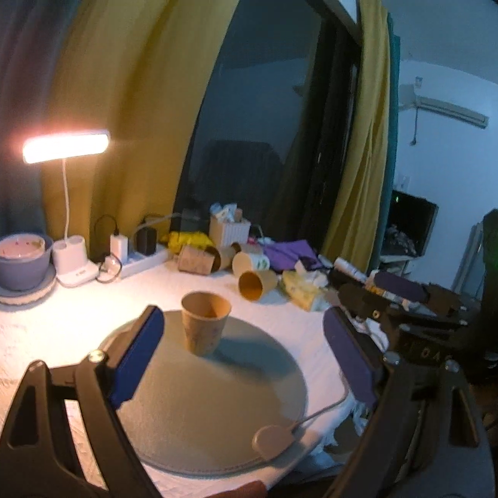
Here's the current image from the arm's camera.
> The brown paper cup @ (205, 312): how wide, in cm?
~6.0 centimeters
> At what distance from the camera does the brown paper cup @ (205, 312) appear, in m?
~0.366 meters
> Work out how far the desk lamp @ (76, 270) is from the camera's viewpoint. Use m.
~0.441 meters
